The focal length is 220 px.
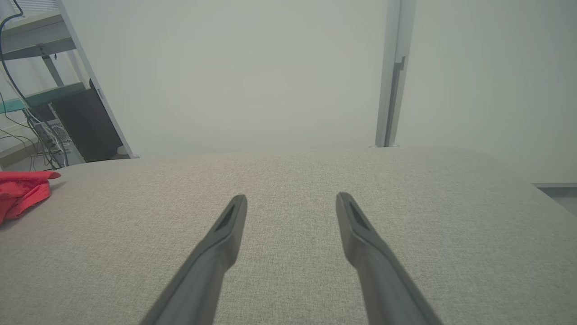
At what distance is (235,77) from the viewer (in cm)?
70.3

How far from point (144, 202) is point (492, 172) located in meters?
0.555

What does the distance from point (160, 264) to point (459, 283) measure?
0.988 ft

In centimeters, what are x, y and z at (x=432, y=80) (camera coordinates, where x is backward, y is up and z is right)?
(-63.1, 29.2, 41.8)

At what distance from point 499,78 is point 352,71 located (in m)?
0.413

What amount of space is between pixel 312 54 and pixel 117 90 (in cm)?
69.8

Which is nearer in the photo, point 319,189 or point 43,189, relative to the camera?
point 319,189

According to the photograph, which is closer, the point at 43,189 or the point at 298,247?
the point at 298,247

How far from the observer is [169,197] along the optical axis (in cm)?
35.3

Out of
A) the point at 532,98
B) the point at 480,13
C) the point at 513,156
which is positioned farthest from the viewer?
the point at 513,156

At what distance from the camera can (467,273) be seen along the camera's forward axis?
0.676ft

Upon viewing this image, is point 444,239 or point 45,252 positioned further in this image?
point 45,252

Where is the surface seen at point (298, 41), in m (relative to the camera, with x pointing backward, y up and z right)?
(-0.627, 0.397, 0.030)

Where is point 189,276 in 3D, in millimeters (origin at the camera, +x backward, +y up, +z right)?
(-65, -28, -29)

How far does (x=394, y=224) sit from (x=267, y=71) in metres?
0.601

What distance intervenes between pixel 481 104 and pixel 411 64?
253mm

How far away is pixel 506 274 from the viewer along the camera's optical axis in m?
0.201

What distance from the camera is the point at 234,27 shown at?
0.629 m

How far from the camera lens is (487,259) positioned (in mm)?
216

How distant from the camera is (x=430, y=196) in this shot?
302 mm

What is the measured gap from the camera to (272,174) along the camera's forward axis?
38.6cm

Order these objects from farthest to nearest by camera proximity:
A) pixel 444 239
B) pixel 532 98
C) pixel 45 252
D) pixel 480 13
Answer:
pixel 532 98, pixel 480 13, pixel 45 252, pixel 444 239

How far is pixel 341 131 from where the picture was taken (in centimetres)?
75.1
